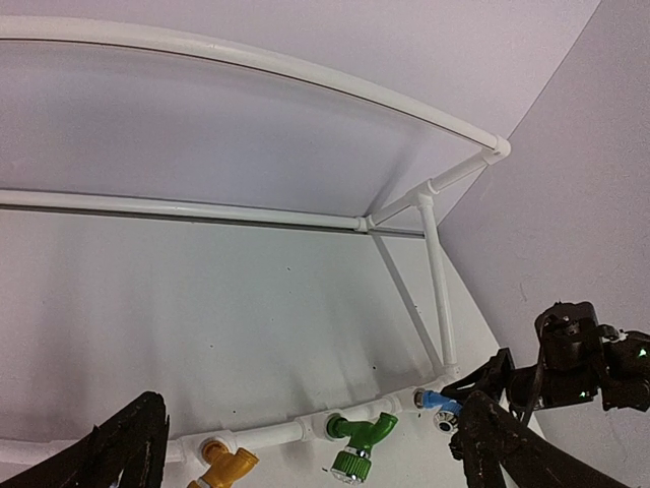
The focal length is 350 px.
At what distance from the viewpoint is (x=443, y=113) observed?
0.409 metres

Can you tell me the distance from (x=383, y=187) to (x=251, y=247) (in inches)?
12.91

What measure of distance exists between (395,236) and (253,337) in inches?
18.23

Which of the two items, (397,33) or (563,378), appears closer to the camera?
(563,378)

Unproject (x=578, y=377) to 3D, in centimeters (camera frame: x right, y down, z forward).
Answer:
(27.6, 14.7, 27.1)

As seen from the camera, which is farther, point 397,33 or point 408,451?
point 397,33

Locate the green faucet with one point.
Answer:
(361, 437)

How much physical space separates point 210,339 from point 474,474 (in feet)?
1.405

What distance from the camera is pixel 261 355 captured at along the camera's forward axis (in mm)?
469

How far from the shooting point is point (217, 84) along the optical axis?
46.7 cm

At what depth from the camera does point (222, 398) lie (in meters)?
0.401

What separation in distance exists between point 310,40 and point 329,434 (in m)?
0.535

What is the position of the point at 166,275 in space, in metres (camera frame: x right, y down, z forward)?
(-0.229, 0.057, 0.491)

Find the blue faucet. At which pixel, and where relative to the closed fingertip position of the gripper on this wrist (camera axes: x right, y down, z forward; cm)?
[442,405], offset (16.8, 17.1, 31.0)

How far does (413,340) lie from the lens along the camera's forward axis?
2.002 feet

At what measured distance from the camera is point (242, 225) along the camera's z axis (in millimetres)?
635

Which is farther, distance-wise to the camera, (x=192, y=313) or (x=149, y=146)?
(x=149, y=146)

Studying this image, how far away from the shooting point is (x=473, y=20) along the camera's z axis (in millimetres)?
485

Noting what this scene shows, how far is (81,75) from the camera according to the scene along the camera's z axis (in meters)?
0.375
